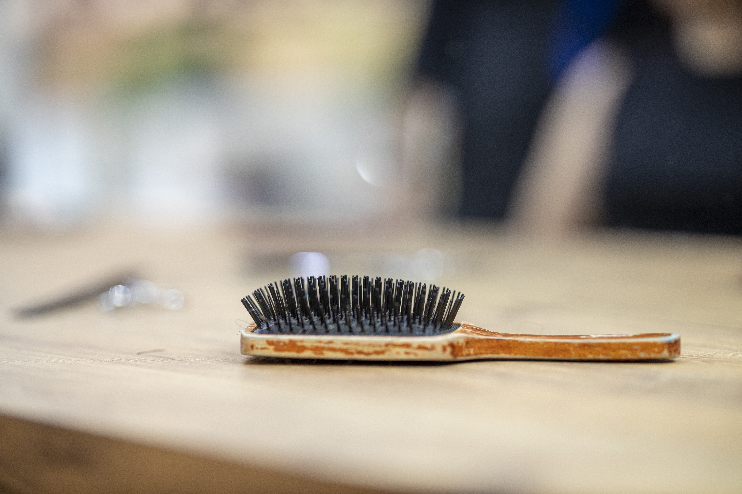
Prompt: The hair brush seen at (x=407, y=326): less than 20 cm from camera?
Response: No

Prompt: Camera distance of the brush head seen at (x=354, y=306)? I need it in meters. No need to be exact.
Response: ~0.38 m

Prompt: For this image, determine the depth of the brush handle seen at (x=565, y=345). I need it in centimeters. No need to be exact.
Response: ~36 cm

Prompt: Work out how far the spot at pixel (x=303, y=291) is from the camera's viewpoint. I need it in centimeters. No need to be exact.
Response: ~38 cm

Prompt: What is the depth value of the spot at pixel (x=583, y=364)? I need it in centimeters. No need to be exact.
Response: ~36 cm

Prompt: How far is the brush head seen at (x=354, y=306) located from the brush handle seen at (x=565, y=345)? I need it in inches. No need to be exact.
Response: ~4 in

